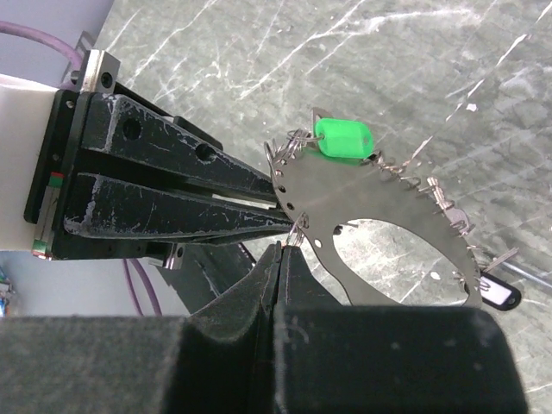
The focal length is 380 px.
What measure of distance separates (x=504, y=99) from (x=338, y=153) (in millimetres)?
201

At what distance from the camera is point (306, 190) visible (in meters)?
0.167

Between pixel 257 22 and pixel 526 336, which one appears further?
pixel 257 22

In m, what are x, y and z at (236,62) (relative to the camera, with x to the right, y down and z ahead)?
(-0.045, -0.167, 0.435)

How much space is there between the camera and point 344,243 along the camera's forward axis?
0.359 metres

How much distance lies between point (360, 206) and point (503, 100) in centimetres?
19.8

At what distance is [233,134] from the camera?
438 millimetres

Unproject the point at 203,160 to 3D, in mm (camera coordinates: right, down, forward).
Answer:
(-31, -20, 164)

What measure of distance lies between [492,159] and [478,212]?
0.044 metres

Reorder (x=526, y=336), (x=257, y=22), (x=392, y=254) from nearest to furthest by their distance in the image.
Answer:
(x=526, y=336), (x=392, y=254), (x=257, y=22)

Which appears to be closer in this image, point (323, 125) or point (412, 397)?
point (412, 397)

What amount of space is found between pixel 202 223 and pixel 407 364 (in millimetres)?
139

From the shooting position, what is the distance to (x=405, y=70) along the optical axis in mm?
323

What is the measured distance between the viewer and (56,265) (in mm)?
664

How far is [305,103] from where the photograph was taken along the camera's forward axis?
0.382 meters

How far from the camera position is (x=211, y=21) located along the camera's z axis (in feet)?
1.504

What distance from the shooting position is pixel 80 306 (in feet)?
2.039
